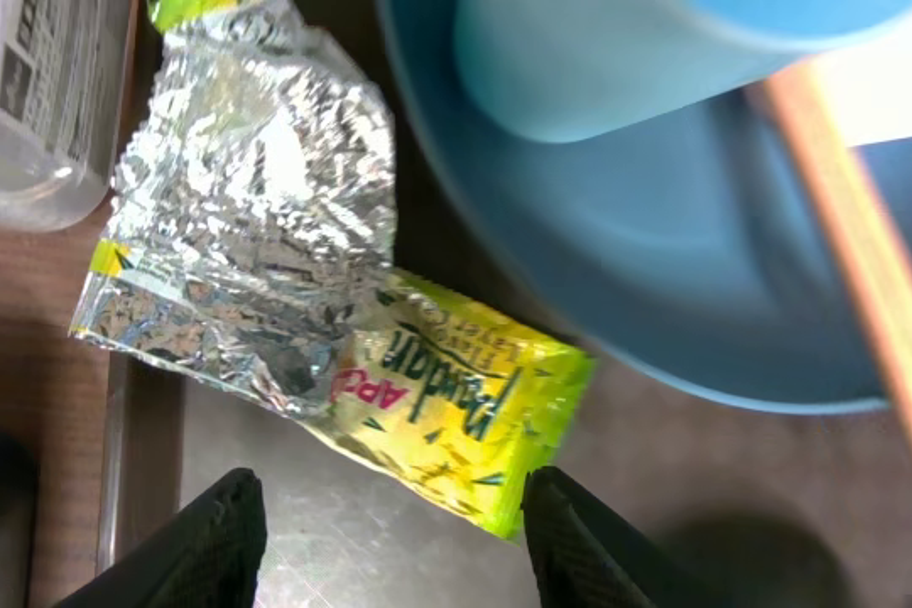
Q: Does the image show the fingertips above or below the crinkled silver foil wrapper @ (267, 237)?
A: below
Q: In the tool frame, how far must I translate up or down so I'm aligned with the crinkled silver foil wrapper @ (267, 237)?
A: up 1.3 inches
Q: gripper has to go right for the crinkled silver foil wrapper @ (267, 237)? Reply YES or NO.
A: NO
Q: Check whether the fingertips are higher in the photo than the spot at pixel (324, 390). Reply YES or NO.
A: NO
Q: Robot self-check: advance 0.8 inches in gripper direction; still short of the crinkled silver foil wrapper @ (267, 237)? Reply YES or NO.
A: YES
